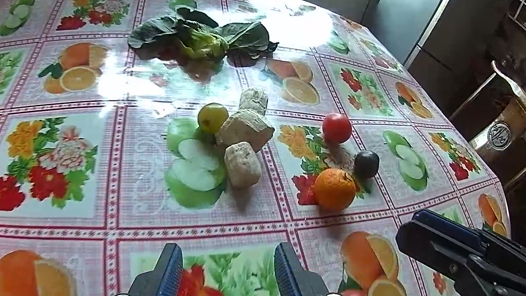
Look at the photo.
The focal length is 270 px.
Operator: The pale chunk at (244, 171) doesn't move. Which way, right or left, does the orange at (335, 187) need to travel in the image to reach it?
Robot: left
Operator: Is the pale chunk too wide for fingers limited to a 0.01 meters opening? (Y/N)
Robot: Y
